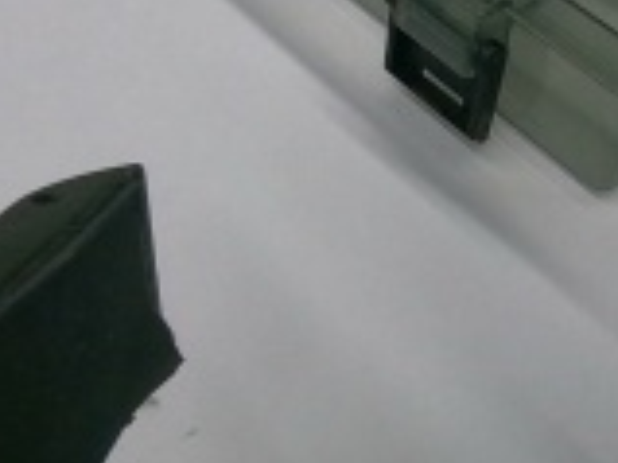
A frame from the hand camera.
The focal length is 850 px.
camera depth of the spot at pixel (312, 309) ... 0.152 metres
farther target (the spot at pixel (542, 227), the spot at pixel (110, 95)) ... the spot at pixel (110, 95)
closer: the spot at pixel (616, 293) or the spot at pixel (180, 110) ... the spot at pixel (616, 293)
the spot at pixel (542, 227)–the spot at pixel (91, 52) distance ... 0.104 metres
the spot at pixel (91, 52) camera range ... 0.190 metres
